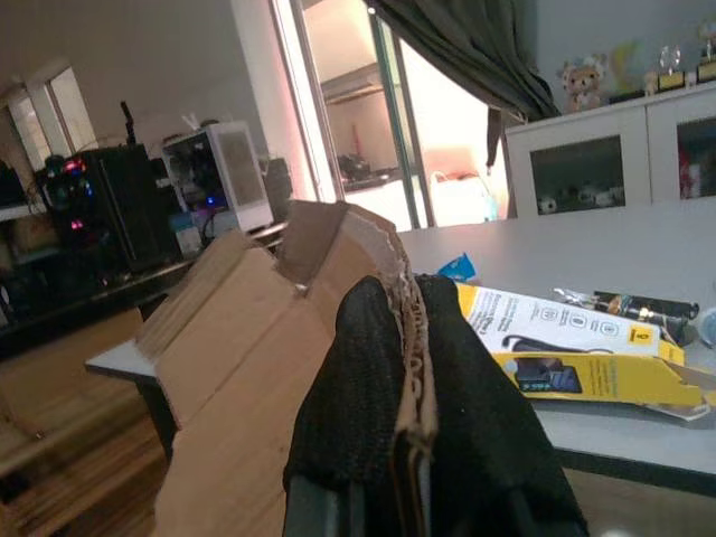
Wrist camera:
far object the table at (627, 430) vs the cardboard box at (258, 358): The table.
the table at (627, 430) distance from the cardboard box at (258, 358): 25.0 centimeters.
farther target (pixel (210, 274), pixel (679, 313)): Pixel (679, 313).
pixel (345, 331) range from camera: 7.6 centimeters.
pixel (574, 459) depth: 29.6 centimeters.
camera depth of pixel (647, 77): 129.3 centimeters.
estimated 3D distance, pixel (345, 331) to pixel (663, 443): 29.9 centimeters.
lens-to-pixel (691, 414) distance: 28.1 centimeters.
